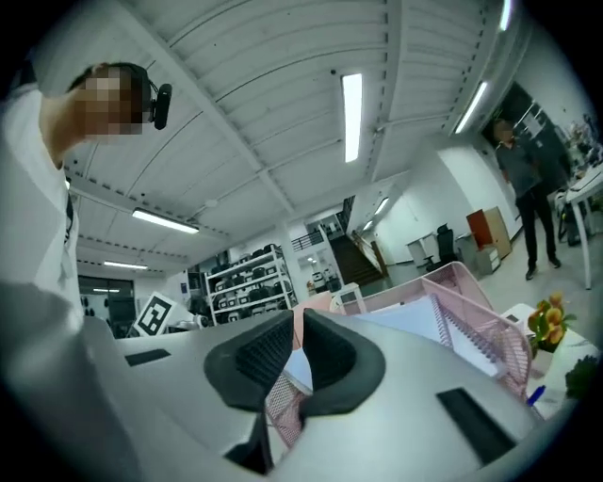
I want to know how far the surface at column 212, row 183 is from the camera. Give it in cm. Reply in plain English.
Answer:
About 202 cm.
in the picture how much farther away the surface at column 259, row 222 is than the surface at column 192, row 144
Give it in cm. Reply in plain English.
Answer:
Something like 242 cm.
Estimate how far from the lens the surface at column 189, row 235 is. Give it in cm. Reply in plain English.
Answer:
Depth: 313 cm.
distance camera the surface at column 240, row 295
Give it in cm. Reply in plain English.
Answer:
320 cm or so.
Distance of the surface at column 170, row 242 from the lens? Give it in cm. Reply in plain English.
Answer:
Roughly 302 cm from the viewpoint.
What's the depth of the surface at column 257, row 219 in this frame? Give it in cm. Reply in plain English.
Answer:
364 cm from the camera.
